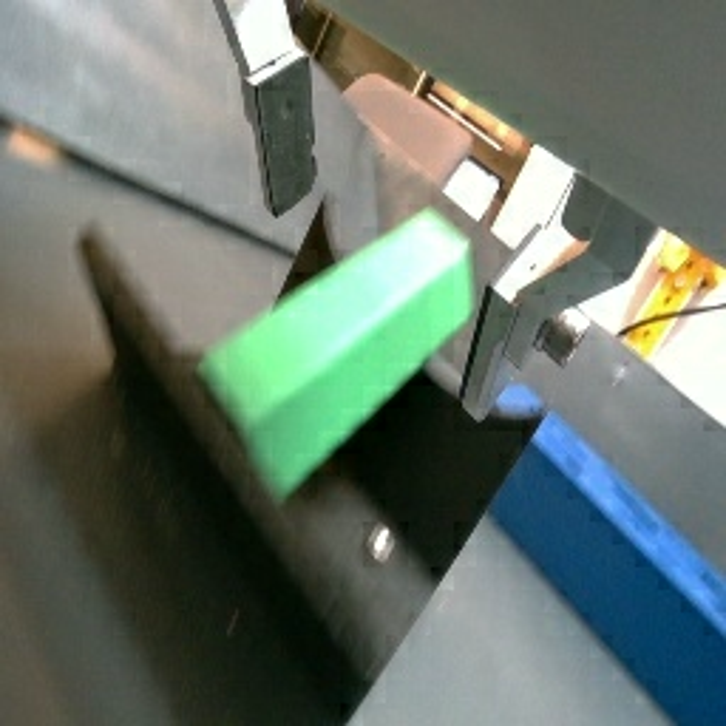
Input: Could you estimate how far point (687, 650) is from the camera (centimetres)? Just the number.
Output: 24
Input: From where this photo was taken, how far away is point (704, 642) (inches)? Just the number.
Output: 9
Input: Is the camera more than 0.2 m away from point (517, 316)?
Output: No
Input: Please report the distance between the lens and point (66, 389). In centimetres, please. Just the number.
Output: 14
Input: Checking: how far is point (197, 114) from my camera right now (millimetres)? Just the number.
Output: 351
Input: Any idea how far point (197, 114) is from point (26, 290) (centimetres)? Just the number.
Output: 23
